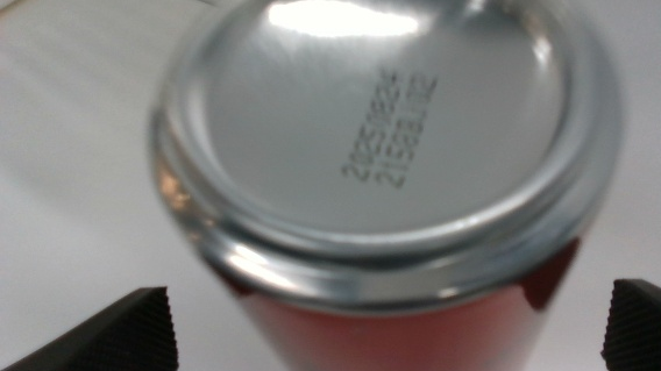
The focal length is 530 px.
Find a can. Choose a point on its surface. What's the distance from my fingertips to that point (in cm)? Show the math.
Where the fingertips would meet: pixel (397, 326), depth ≈ 11.9 cm
Can: pixel (386, 116), depth ≈ 26.0 cm
Ahead = object depth − fingertip depth = 26.0 − 11.9 = 14.1 cm
Right of the fingertips ≈ 0.4 cm
Down from the fingertips ≈ -6.5 cm
Straight-line distance = √(ahead² + right² + down²) = √(14.1² + 0.4² + (-6.5)²) = 15.5 cm
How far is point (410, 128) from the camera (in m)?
0.255
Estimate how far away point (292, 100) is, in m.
0.267
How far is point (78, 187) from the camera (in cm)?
23.8
